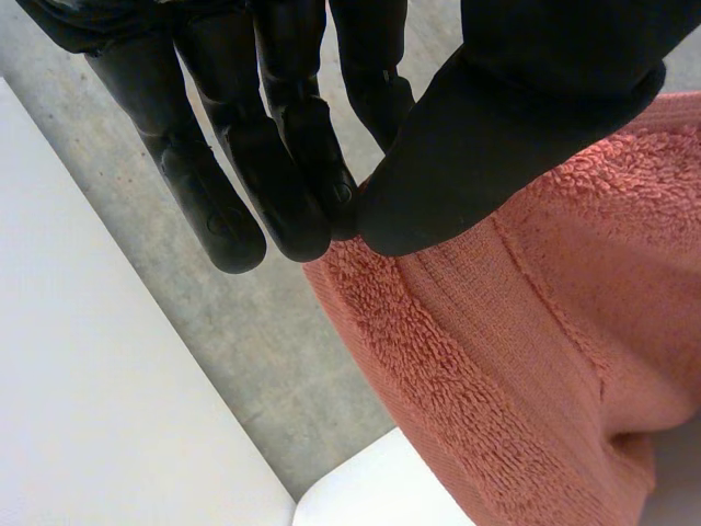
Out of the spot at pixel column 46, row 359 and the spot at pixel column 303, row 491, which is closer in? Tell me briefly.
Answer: The spot at pixel column 46, row 359 is closest.
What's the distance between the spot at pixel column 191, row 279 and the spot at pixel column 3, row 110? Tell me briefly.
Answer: It's about 346 millimeters.
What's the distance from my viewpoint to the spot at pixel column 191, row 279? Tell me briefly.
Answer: Somewhere near 658 millimeters.
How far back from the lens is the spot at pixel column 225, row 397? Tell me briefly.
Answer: Somewhere near 660 millimeters.
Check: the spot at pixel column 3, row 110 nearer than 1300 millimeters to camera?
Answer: yes
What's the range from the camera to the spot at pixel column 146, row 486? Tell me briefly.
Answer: Around 425 millimeters.
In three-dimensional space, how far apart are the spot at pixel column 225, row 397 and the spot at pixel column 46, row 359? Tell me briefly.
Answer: Around 290 millimeters, point to point.
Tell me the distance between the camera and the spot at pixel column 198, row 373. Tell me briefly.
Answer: 636 millimeters or so.
